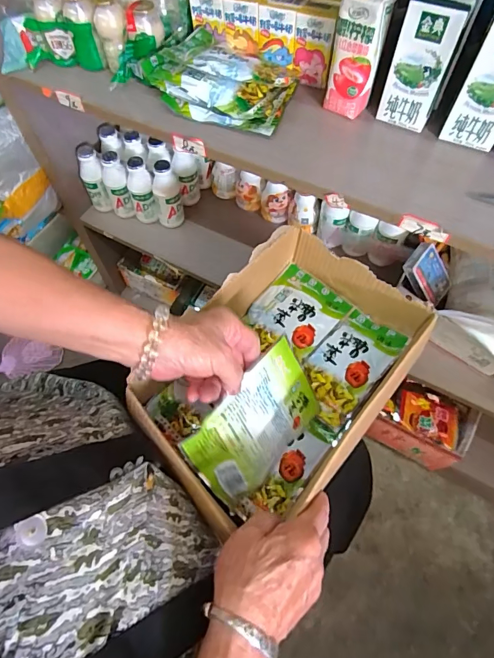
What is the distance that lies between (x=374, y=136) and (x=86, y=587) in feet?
1.598

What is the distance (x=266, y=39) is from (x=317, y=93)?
0.091 meters

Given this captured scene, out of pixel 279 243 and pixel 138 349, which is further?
pixel 279 243

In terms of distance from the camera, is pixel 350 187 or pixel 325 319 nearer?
pixel 350 187

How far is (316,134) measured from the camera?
454mm

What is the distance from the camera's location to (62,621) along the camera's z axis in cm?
24.1

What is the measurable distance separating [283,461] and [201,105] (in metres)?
0.415

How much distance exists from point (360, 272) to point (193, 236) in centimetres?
39.2

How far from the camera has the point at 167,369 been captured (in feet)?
1.142

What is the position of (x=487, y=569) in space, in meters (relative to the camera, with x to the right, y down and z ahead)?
(0.478, 0.470, 0.927)

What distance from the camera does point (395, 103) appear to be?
436 mm

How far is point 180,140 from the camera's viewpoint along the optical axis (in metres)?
0.460

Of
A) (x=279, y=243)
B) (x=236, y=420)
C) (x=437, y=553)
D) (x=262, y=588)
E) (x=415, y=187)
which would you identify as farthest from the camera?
(x=437, y=553)

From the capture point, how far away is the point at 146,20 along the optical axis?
0.424 metres

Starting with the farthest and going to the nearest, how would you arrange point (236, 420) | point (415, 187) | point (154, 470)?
point (415, 187)
point (236, 420)
point (154, 470)

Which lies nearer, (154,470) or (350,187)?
(154,470)

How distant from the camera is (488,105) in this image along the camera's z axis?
39.5 cm

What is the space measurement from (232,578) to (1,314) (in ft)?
0.828

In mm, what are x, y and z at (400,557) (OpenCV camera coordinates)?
(313, 460, 939)

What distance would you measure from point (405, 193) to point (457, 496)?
79.7 centimetres

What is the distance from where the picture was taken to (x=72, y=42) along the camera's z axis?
475 mm

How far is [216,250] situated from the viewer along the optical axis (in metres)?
0.783

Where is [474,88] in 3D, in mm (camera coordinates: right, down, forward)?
(224, -239, 385)
